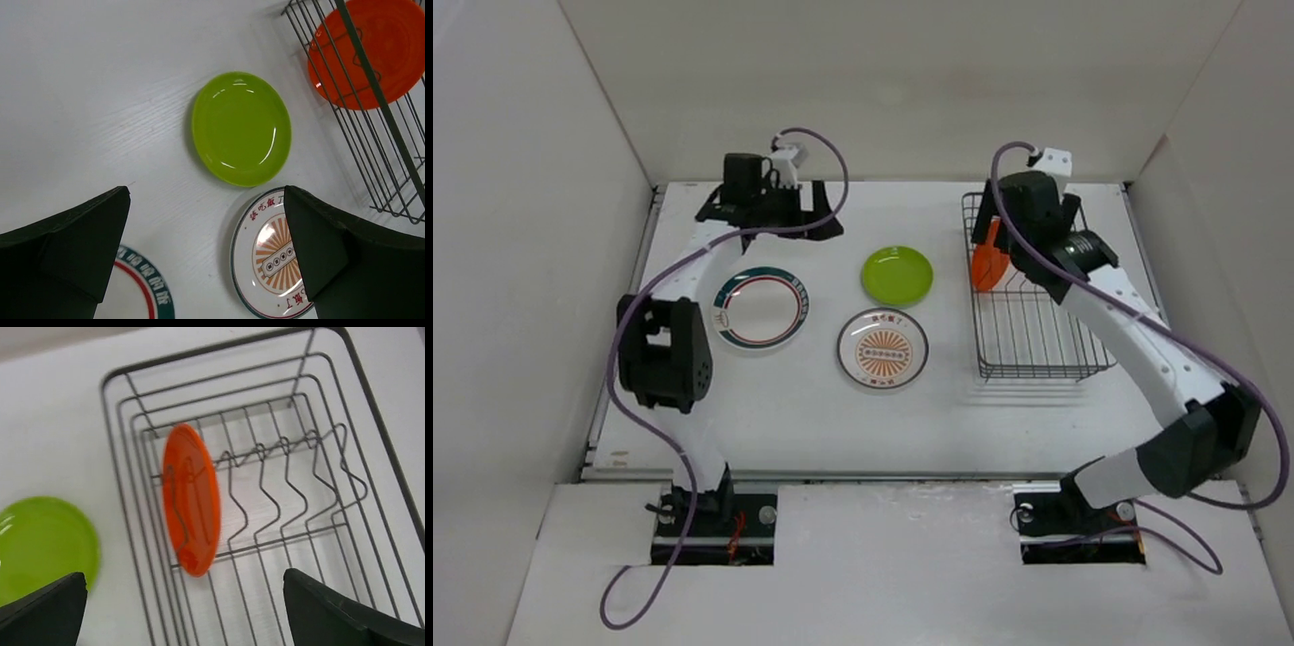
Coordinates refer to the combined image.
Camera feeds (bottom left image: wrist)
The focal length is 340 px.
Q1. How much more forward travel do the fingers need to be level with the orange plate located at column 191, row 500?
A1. ~14.9 cm

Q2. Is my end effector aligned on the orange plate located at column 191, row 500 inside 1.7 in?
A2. no

